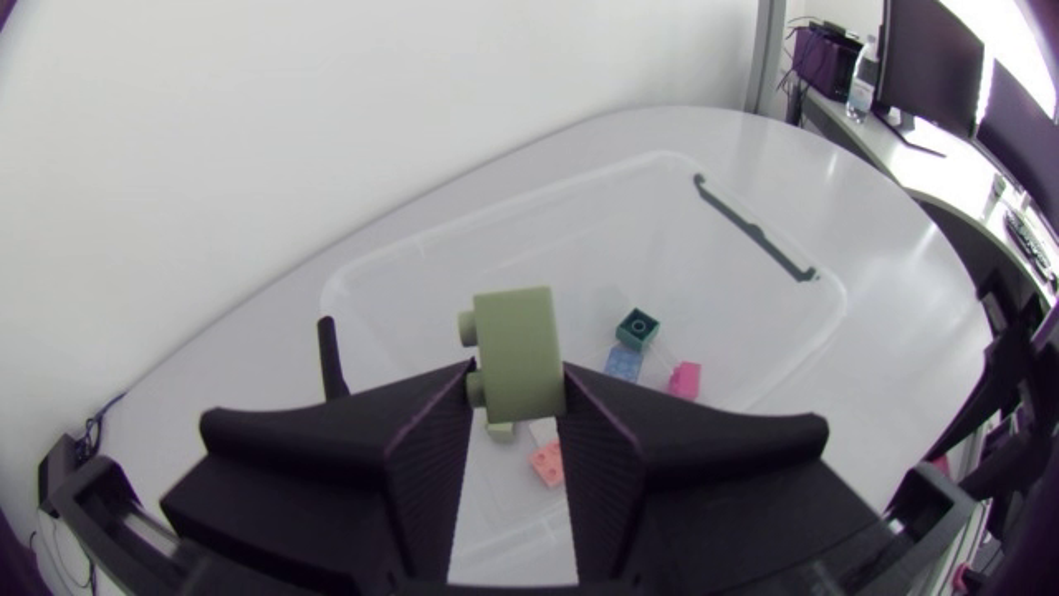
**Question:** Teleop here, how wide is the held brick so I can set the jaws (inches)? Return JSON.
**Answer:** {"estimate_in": 0.8}

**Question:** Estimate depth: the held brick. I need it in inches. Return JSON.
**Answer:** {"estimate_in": 3.6}

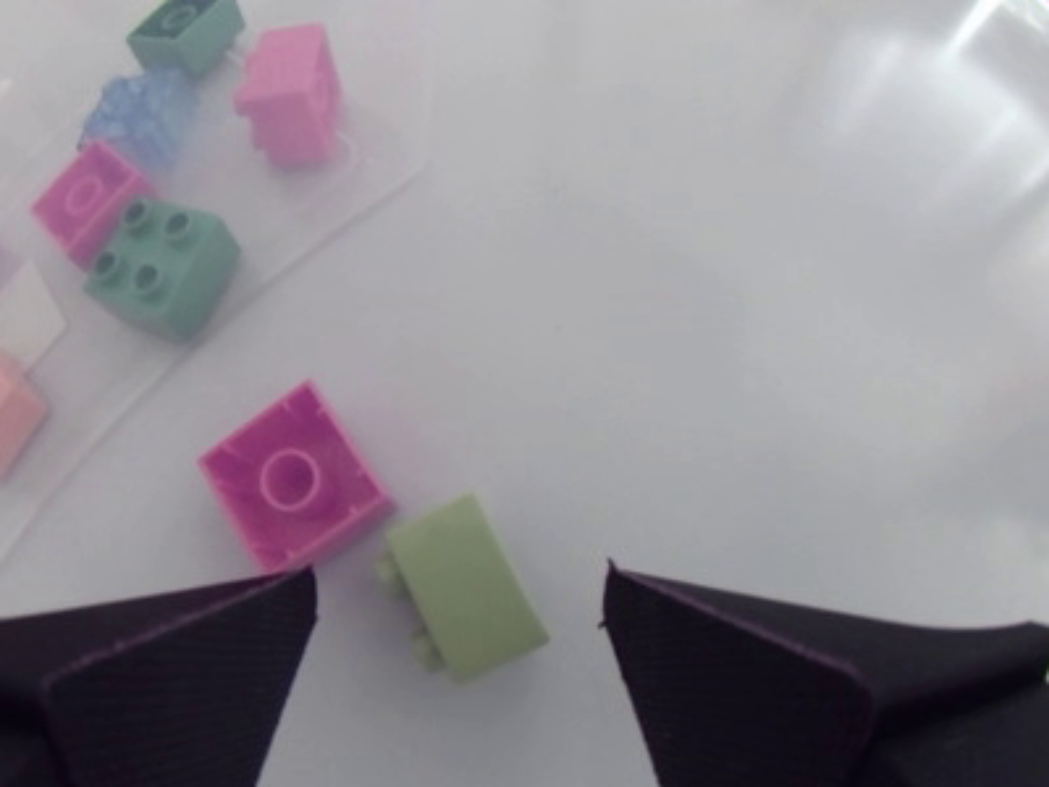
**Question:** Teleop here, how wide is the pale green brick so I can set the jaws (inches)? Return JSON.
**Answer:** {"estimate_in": 0.8}

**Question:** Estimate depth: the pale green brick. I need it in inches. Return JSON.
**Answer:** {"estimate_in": 4.1}

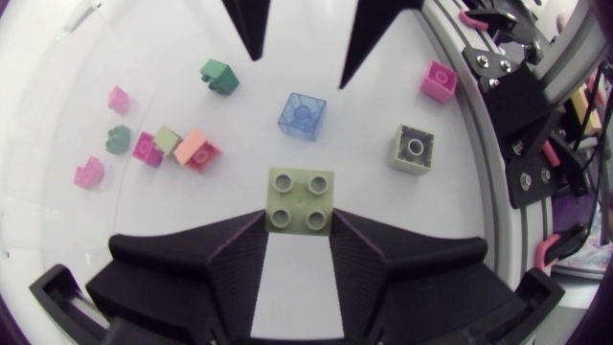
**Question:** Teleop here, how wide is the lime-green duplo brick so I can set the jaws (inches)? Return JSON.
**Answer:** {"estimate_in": 1.2}

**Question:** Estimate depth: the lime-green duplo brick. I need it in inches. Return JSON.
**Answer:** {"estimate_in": 3.8}

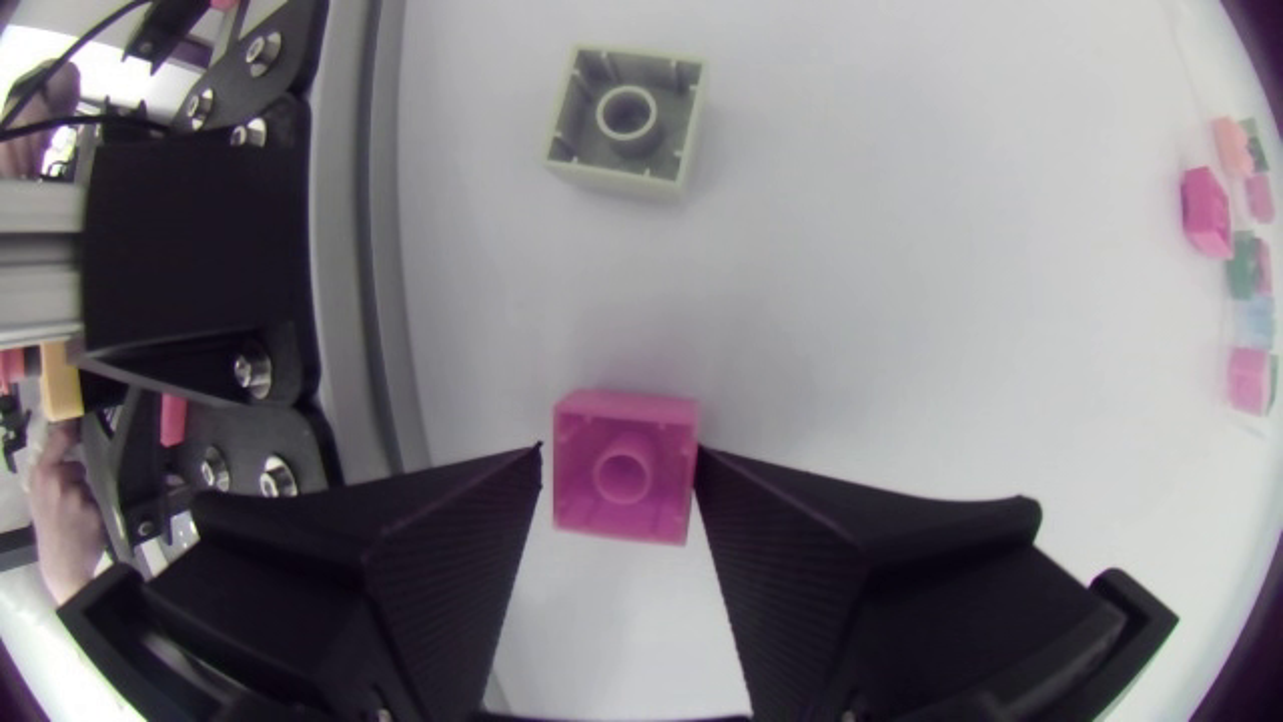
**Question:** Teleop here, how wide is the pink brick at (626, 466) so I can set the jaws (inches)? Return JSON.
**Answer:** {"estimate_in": 1.4}

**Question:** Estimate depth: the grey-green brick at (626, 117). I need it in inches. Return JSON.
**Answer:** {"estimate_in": 3.8}

